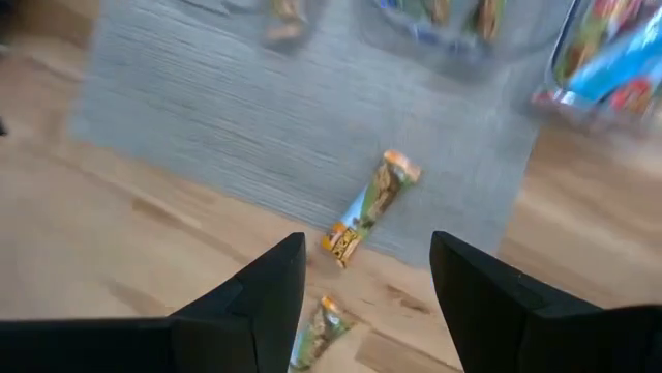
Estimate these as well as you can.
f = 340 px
Tell me the distance between the camera and the point at (x=212, y=211).
A: 14 cm
B: 38 cm
C: 62 cm
D: 23 cm

B

The point at (x=631, y=166) is how far from the point at (x=287, y=72)?
A: 35 cm
B: 97 cm
C: 58 cm
D: 21 cm

A

distance the point at (x=212, y=211) and the point at (x=480, y=240)
A: 14 cm
B: 29 cm

B

What depth does the camera see the point at (x=287, y=72) at?
A: 36 cm
B: 68 cm
C: 19 cm

A

Quick sanity check: the point at (x=631, y=166) more than 20 cm out from the camera?
A: No
B: Yes

B

Based on this photo, what's the distance between the point at (x=34, y=141) and the point at (x=395, y=30)?
A: 45 cm
B: 24 cm

A

Range to the point at (x=480, y=240)?
A: 16 cm
B: 33 cm

B

